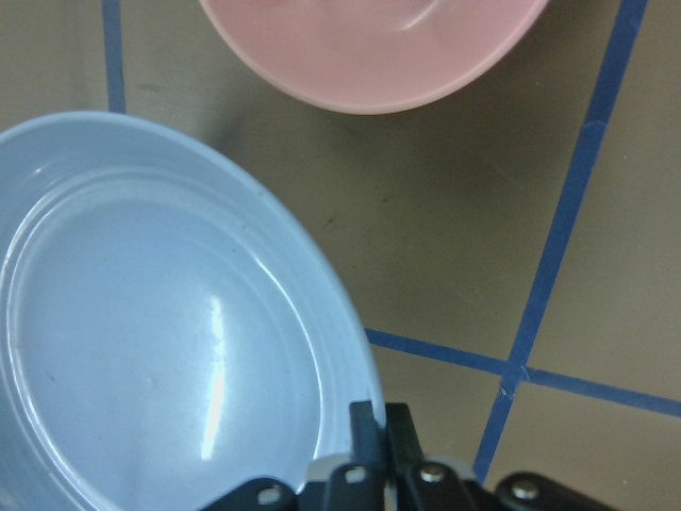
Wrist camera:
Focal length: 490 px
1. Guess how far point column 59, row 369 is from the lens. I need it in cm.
20 centimetres
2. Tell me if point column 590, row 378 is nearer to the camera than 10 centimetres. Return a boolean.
false
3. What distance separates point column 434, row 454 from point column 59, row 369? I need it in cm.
22 centimetres
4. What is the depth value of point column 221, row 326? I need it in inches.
7 inches
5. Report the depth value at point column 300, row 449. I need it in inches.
7 inches
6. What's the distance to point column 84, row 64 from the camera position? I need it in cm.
26 centimetres
